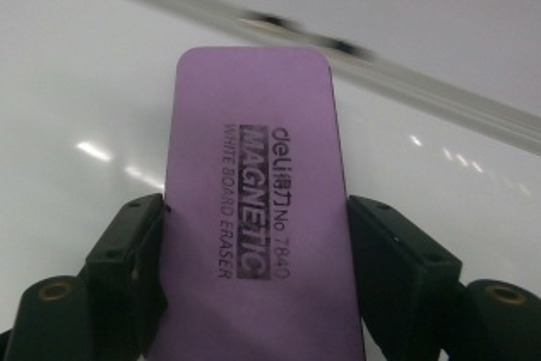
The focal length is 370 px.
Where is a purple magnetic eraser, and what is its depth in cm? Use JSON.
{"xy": [259, 344], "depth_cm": 8.0}
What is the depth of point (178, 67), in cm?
10.6
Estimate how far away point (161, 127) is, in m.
0.14
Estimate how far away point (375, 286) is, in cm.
7.9
